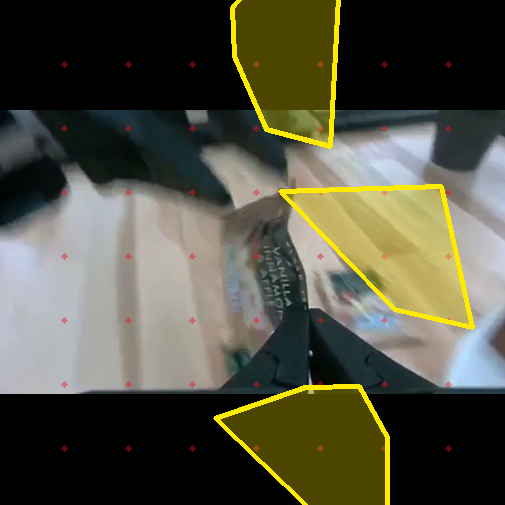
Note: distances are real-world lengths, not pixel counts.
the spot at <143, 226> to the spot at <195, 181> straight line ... 0.246 m.
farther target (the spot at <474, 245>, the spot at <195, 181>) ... The spot at <474, 245>.
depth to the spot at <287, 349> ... 0.073 m.
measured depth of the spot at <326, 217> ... 0.348 m.
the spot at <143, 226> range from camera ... 0.344 m.
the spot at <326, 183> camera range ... 0.401 m.
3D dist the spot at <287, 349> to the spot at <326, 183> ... 0.354 m.
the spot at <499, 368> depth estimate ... 0.204 m.
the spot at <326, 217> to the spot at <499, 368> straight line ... 0.203 m.
